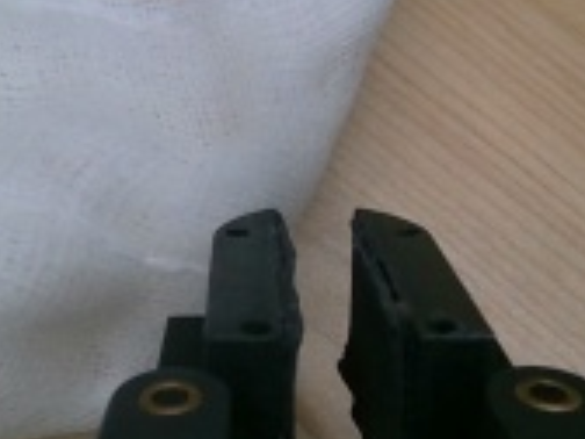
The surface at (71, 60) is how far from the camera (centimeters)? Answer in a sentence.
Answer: From where the picture was taken, the surface at (71, 60) is about 11.9 cm away.
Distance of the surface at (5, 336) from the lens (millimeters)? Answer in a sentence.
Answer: The surface at (5, 336) appears at a camera distance of 95 mm.
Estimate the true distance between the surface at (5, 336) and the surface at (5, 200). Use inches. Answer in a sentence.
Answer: The real-world distance between the surface at (5, 336) and the surface at (5, 200) is approximately 0.8 in.
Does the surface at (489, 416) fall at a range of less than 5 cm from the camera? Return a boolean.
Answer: false
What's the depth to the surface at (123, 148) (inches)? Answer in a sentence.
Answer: Relative to the camera, the surface at (123, 148) sits at a depth of 4.5 in.
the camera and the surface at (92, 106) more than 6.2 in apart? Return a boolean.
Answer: false
